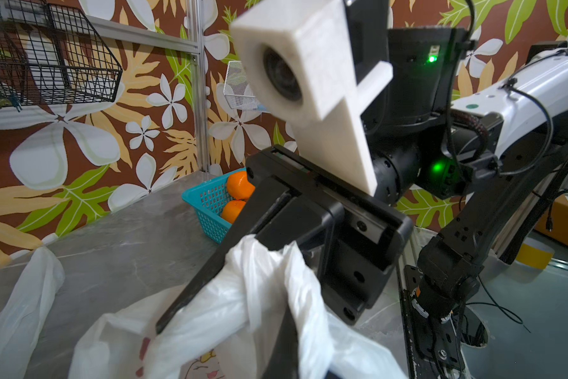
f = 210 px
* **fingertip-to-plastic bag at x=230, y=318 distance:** 30 millimetres
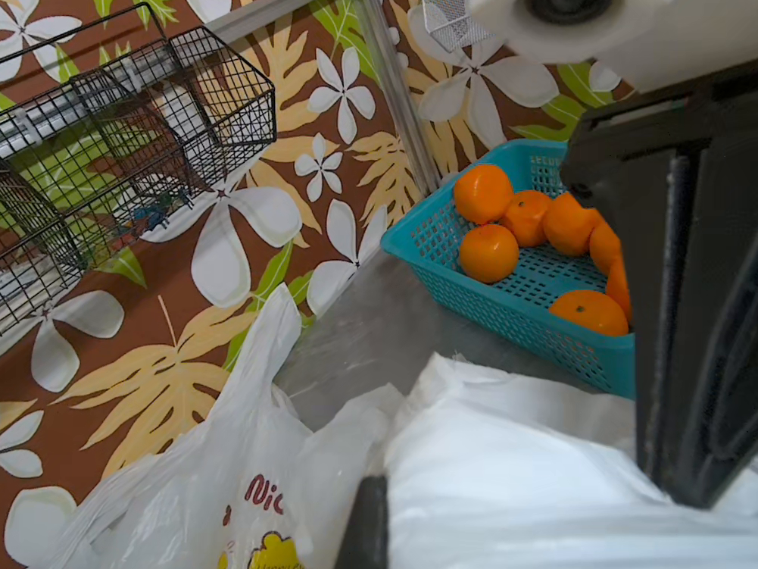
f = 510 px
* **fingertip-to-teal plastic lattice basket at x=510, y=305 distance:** 382 millimetres
